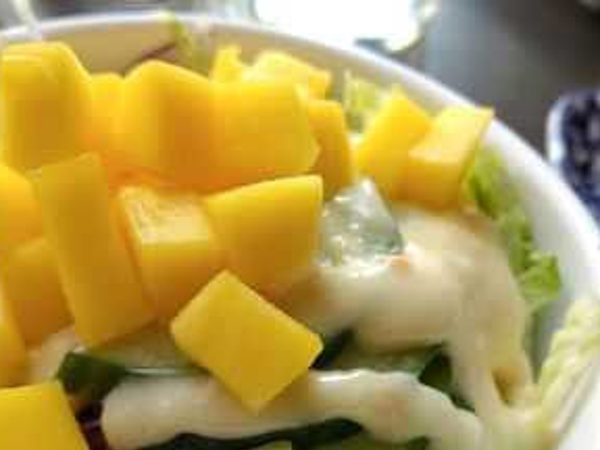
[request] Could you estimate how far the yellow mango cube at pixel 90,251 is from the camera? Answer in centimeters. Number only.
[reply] 20.7
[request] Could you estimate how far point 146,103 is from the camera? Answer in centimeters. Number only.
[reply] 22.0
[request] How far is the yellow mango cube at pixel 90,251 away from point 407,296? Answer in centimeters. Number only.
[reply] 5.0
